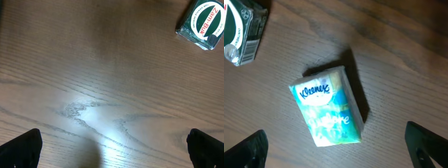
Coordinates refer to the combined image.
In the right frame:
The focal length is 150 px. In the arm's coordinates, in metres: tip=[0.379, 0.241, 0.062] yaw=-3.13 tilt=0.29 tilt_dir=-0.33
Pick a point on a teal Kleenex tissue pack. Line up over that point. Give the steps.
Teal Kleenex tissue pack: at (327, 107)
Going straight down, the gripper lands at: (344, 108)
Offset right in the image ≈ -0.015 m
Offset up in the image ≈ 0.000 m
Image right, in the arm's axes = (cos(yaw), sin(yaw)) = (cos(-3.13), sin(-3.13)) = (-1.000, -0.012)
Image up, in the arm's axes = (-sin(yaw), cos(yaw)) = (0.012, -1.000)
Move = offset right × image right + offset up × image up = -0.015 × (-1.000, -0.012) + 0.000 × (0.012, -1.000) = (0.015, 0.000) m
New position = tip + move = (0.379, 0.241) + (0.015, 0.000) = (0.394, 0.241) m
Distance to move = √(0.015² + 0.000²) = 0.015 m
Already lined up (within 0.02 m)? 0.015 < 0.02, so yes
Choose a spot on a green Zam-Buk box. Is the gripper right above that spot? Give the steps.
Green Zam-Buk box: at (227, 28)
Going straight down, the gripper lands at: (344, 108)
Offset right in the image ≈ -0.114 m
Offset up in the image ≈ 0.067 m
Image right, in the arm's axes = (cos(yaw), sin(yaw)) = (cos(-3.13), sin(-3.13)) = (-1.000, -0.012)
Image up, in the arm's axes = (-sin(yaw), cos(yaw)) = (0.012, -1.000)
Move = offset right × image right + offset up × image up = -0.114 × (-1.000, -0.012) + 0.067 × (0.012, -1.000) = (0.115, -0.066) m
New position = tip + move = (0.379, 0.241) + (0.115, -0.066) = (0.494, 0.175) m
Distance to move = √(0.115² + (-0.066)²) = 0.133 m
Lined up (within 0.02 m)? 0.133 ≥ 0.02, so no
